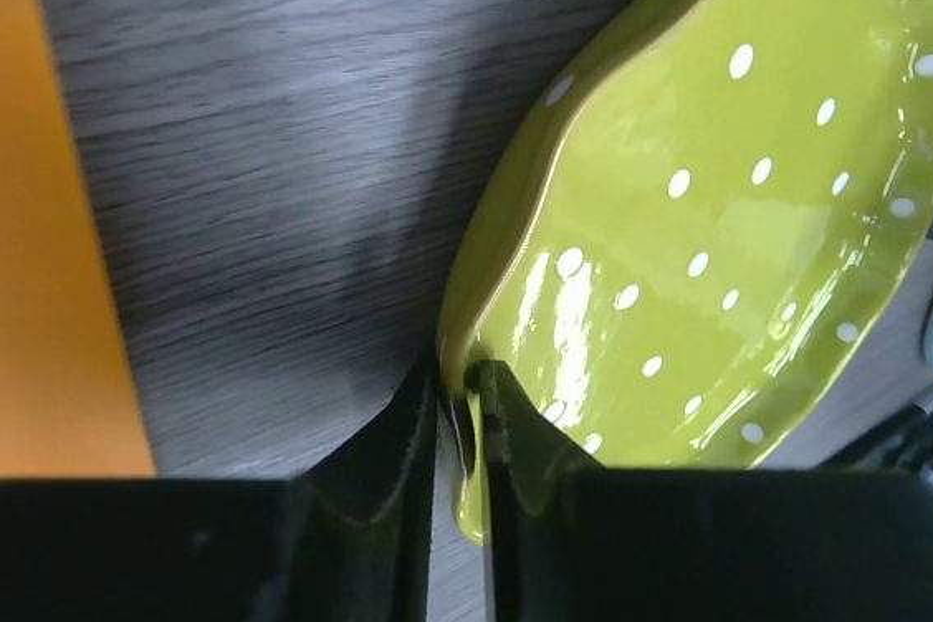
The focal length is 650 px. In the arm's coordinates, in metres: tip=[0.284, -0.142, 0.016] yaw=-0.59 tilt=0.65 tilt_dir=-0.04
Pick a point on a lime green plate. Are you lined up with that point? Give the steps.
Lime green plate: pixel (700, 222)
Where the gripper would land if it went straight down: (453, 355)
Gap right in the picture ≈ 0.077 m
Gap up in the picture ≈ 0.016 m
Picture right, in the arm's axes = (cos(yaw), sin(yaw)) = (cos(-0.59), sin(-0.59)) = (0.831, -0.556)
Picture up, in the arm's axes = (-sin(yaw), cos(yaw)) = (0.556, 0.831)
Move = gap right * picture right + gap up * picture up = 0.077 * (0.831, -0.556) + 0.016 * (0.556, 0.831) = (0.073, -0.030) m
Goal = tip + move = (0.284, -0.142) + (0.073, -0.030) = (0.357, -0.172) m
Length of the move = sqrt(0.073^2 + (-0.030)^2) = 0.079 m
Lined up (within 0.02 m)? 0.079 >= 0.02, so no
